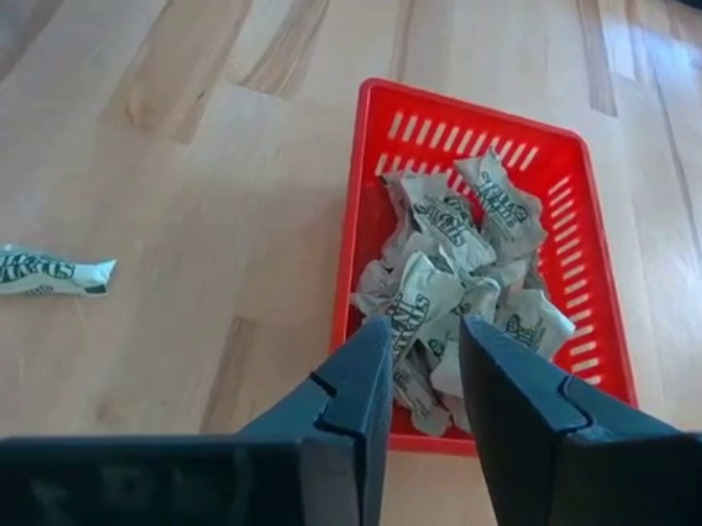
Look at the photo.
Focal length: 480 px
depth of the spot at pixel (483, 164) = 22.6 centimetres.
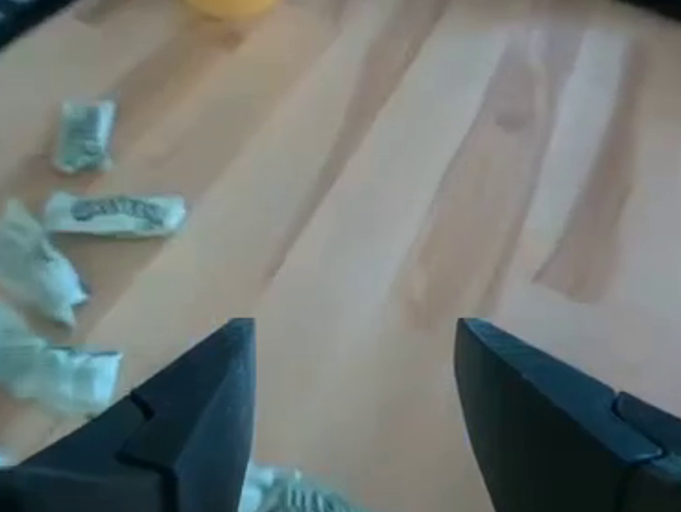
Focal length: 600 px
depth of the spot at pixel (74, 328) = 21.2 centimetres.
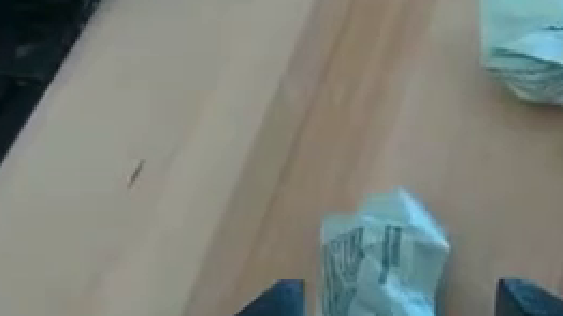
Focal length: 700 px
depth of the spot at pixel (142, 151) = 15.2 centimetres.
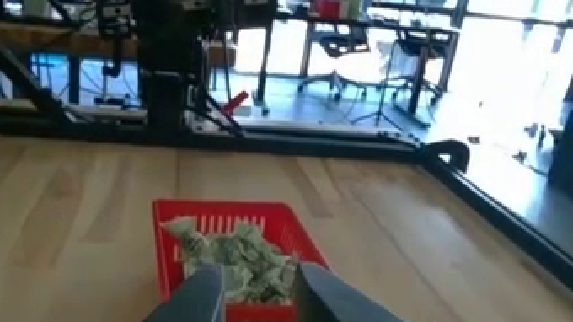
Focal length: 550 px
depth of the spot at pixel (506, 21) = 467.3 centimetres.
